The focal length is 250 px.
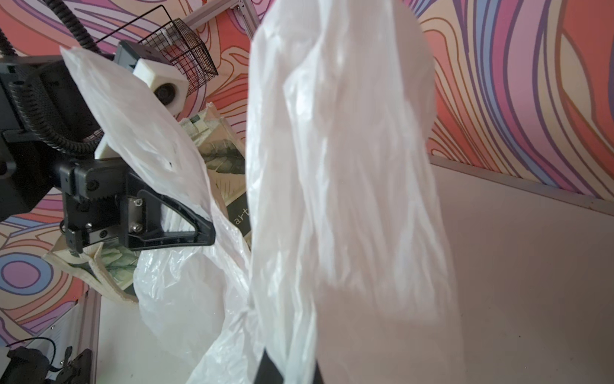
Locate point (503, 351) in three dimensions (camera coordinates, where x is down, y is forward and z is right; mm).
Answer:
(155, 283, 203)

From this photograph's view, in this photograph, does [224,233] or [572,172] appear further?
[572,172]

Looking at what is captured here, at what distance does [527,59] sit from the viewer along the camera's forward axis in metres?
0.33

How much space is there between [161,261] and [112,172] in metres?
0.07

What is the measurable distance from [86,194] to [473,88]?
48.8 cm

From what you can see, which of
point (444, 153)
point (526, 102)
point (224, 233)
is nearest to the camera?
point (224, 233)

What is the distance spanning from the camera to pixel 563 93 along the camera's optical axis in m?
0.32

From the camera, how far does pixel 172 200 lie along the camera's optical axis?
17.8cm

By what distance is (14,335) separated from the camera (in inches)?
22.84

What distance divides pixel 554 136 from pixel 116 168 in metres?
0.51

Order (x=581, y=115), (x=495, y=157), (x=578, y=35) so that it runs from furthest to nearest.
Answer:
(x=495, y=157) → (x=581, y=115) → (x=578, y=35)

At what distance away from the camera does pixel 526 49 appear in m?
0.32

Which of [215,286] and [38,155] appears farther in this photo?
[38,155]

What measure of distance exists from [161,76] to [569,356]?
1.403 feet

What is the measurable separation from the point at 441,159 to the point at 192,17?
0.64 metres

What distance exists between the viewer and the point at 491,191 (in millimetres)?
408

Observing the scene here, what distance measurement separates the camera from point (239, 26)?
2.182 feet

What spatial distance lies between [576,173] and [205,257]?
48.4 centimetres

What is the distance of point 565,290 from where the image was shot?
0.30 meters

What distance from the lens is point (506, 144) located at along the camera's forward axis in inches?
16.11

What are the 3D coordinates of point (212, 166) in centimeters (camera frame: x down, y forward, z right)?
(-3.5, 36.2, -14.3)

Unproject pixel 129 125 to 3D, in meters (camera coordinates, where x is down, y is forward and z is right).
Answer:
(-0.034, 0.127, -0.097)

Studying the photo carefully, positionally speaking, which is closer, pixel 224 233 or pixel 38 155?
pixel 224 233
